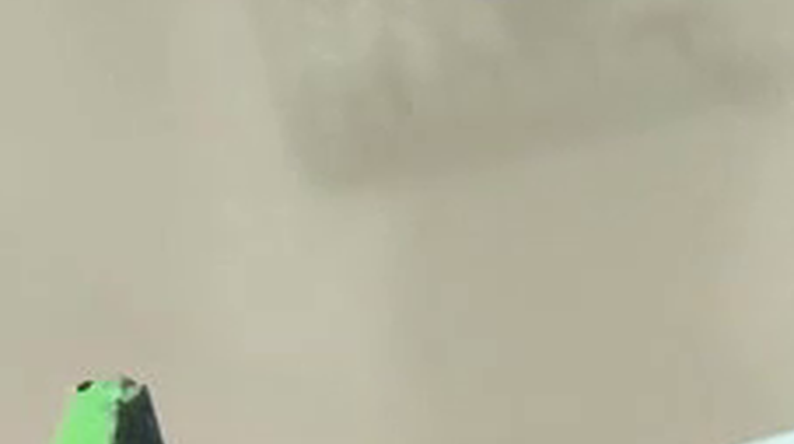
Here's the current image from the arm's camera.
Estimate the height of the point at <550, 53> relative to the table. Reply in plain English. The point at <550, 53> is 0.0 centimetres above the table.
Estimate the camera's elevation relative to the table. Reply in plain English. The camera is 46.3 centimetres above the table.
